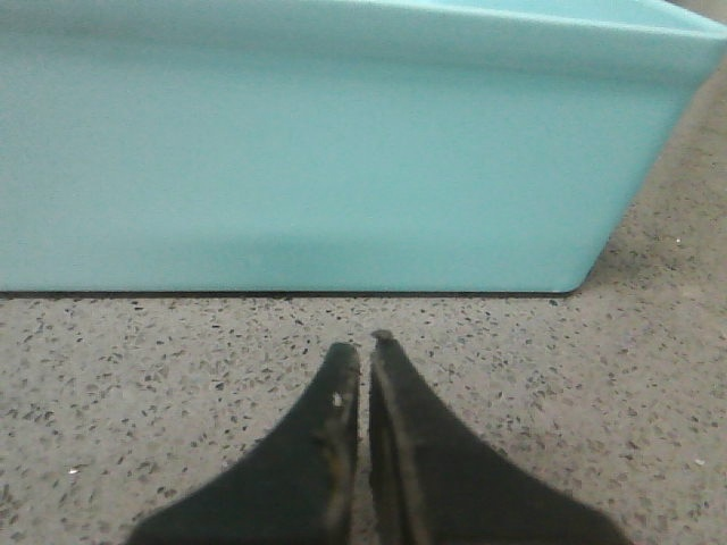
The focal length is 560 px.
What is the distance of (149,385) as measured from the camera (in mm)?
162

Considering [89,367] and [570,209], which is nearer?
[89,367]

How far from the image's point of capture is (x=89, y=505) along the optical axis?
13.3cm

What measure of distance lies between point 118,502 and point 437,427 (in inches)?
3.76

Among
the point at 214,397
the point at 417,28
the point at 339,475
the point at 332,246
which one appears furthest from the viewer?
the point at 332,246

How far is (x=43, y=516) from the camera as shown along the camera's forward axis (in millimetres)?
129

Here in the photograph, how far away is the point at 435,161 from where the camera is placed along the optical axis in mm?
168

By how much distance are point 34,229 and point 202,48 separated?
0.076 m

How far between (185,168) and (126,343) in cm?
5.8

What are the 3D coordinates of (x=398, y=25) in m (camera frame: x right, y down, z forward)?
(0.008, -0.056, 0.140)

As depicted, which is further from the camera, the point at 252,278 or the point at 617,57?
the point at 252,278

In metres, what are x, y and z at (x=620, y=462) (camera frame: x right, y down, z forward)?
(0.074, 0.062, 0.164)

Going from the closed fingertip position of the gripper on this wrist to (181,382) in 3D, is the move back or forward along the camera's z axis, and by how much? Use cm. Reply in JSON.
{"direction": "forward", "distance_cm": 4.8}

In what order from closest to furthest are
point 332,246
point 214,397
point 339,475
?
1. point 339,475
2. point 214,397
3. point 332,246

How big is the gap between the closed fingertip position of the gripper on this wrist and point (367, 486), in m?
0.040

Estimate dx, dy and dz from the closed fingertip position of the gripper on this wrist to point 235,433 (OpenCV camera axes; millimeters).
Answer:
(-35, 17, 37)

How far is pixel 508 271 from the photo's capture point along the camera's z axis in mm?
205

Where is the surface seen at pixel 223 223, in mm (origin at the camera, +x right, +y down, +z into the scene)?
(-43, -8, 172)

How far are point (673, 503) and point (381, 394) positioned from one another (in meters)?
0.115

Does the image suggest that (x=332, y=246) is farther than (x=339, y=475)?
Yes

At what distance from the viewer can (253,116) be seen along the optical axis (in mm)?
150

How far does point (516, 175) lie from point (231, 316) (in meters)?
0.103

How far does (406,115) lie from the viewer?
0.157 meters

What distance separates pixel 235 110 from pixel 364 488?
0.342 ft

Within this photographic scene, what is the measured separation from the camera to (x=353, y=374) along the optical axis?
0.320 feet

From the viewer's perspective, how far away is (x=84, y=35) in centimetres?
13.2

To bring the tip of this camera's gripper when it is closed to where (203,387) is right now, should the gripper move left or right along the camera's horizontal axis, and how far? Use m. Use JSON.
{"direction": "left", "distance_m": 0.046}
